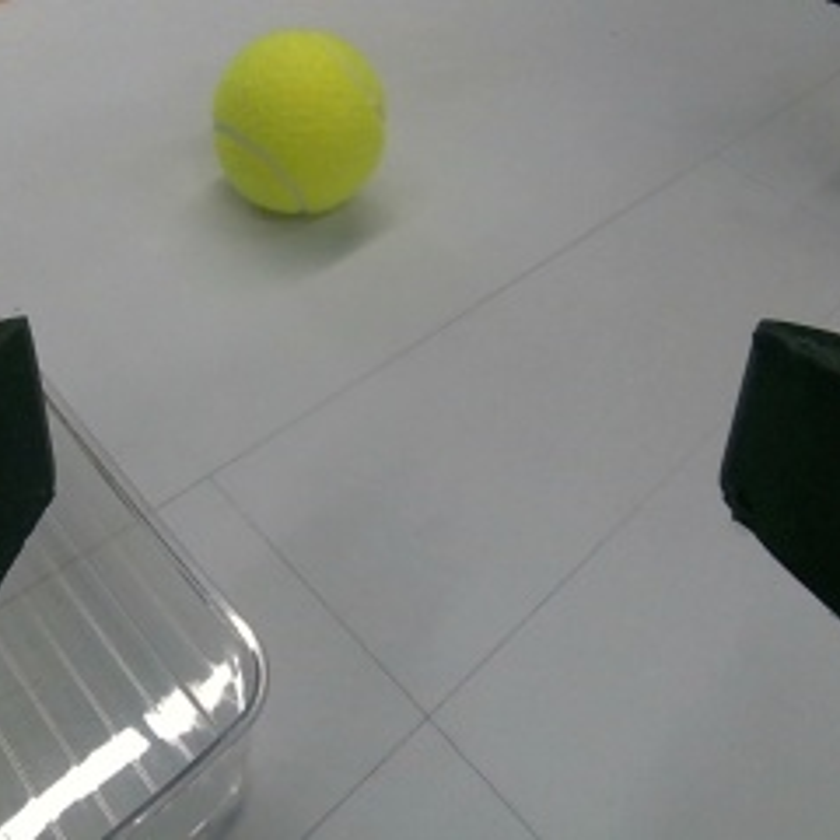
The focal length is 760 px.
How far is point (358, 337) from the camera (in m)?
0.270
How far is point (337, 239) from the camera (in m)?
0.301
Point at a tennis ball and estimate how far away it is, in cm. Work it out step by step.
Position in the image: (299, 99)
Edge pixels: (215, 122), (383, 122)
Apparent size = 383 - 215 = 168 px
Physical size: about 6.1 cm
Depth = focal length * physical size / apparent size = 760 * 6.1 / 168 = 27.6 cm
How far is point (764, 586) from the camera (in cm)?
22.9
